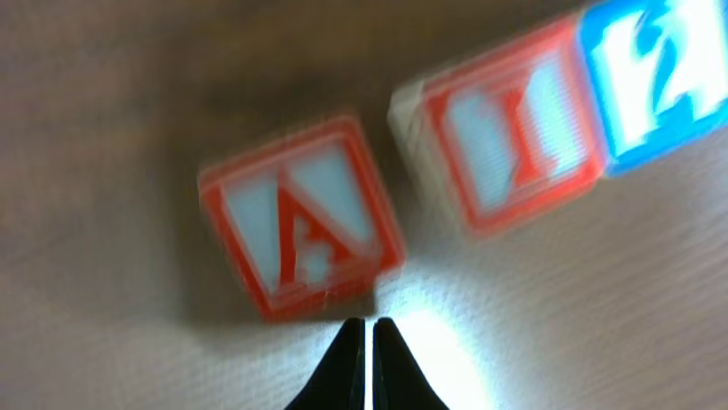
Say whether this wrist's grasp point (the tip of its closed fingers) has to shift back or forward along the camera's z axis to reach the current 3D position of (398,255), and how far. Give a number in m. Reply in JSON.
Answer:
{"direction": "back", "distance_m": 0.026}

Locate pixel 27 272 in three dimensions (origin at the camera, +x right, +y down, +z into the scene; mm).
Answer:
(-86, 17, 93)

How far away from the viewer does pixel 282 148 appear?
6.4cm

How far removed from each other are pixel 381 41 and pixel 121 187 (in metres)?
0.07

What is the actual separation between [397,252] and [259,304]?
28 mm

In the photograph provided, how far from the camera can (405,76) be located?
92mm

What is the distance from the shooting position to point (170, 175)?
91 millimetres

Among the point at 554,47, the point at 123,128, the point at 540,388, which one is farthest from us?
the point at 540,388

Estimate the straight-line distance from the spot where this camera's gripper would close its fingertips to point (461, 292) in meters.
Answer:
0.03

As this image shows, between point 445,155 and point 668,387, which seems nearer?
point 445,155

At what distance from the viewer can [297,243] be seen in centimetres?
6.7

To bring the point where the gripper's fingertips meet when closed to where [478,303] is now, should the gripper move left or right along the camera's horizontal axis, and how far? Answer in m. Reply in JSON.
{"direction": "right", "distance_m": 0.033}

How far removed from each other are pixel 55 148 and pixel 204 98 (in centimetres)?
3.7

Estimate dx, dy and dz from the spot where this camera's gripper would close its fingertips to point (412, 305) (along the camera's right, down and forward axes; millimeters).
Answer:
(14, -5, 10)

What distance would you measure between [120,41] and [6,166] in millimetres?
41

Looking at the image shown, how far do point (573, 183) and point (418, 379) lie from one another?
0.05 m

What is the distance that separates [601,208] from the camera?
0.345 feet

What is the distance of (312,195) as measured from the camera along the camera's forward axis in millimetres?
65

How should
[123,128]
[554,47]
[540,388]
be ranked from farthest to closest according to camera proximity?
[540,388]
[123,128]
[554,47]

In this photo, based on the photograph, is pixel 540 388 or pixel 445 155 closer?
pixel 445 155

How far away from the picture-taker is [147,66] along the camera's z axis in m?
0.09

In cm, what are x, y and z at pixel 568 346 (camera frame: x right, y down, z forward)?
(6.3, 4.4, 11.4)

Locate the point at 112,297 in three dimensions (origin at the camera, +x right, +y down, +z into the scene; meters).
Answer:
(-0.067, 0.024, 0.096)

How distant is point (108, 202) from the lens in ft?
0.30

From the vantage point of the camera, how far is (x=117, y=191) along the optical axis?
0.09 meters

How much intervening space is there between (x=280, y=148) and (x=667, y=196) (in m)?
0.11

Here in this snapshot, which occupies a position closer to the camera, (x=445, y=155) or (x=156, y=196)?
(x=445, y=155)
